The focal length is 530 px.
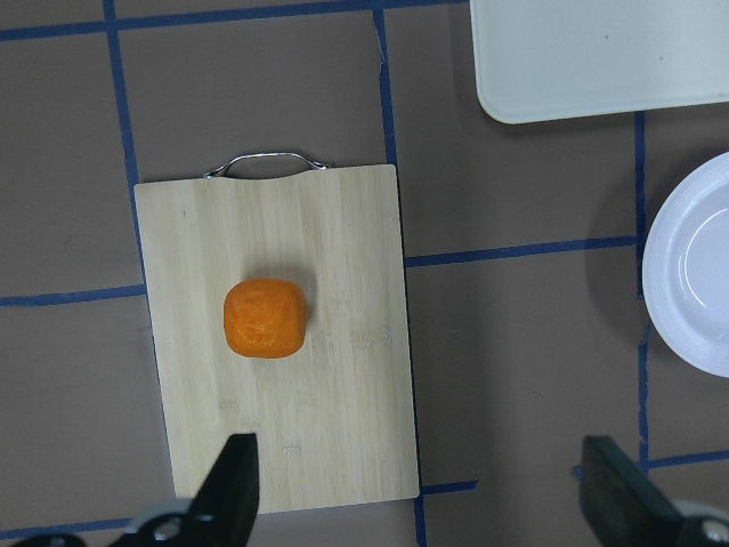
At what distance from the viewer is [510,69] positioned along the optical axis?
0.489m

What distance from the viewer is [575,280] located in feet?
1.707

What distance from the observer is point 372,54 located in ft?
1.592

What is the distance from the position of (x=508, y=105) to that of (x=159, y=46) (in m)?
0.322

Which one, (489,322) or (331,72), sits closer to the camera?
(331,72)

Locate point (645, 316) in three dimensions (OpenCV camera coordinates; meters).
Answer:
(0.281, 0.043, 0.529)

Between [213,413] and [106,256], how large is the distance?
17.9cm

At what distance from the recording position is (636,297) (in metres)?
0.526

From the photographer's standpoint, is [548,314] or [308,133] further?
[548,314]

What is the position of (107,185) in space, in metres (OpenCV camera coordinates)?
(-0.236, -0.081, 0.488)

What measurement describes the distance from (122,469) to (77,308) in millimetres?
166

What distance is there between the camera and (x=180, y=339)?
497 mm

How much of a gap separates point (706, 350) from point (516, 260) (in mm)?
201

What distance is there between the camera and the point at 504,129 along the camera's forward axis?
49.9cm

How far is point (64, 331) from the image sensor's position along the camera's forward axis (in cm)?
50.4

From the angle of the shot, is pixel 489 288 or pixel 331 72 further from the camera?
pixel 489 288

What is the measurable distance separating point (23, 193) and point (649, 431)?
2.148 ft

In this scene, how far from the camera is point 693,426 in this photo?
54.6 cm

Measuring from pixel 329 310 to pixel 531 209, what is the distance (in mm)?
217

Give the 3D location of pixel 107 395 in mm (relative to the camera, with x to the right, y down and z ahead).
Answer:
(-249, 119, 514)

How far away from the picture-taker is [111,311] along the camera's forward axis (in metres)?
0.503
